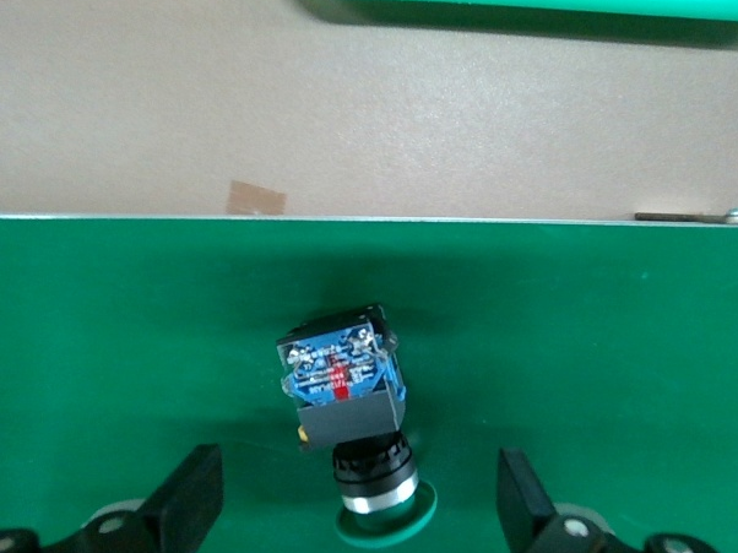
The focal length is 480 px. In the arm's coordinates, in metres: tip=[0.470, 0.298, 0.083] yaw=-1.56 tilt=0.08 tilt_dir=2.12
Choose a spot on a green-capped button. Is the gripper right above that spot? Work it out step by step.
Green-capped button: pixel (349, 415)
Going straight down, the gripper lands at: (364, 460)
Offset right in the image ≈ -0.003 m
Offset up in the image ≈ 0.021 m
Image right, in the arm's axes = (cos(yaw), sin(yaw)) = (cos(-1.56), sin(-1.56)) = (0.011, -1.000)
Image up, in the arm's axes = (-sin(yaw), cos(yaw)) = (1.000, 0.011)
Move = offset right · image right + offset up · image up = -0.003 · (0.011, -1.000) + 0.021 · (1.000, 0.011) = (0.021, 0.003) m
New position = tip + move = (0.470, 0.298) + (0.021, 0.003) = (0.491, 0.301) m
Distance to move = √(0.021² + 0.003²) = 0.021 m
Lined up (within 0.02 m)? 0.021 ≥ 0.02, so no
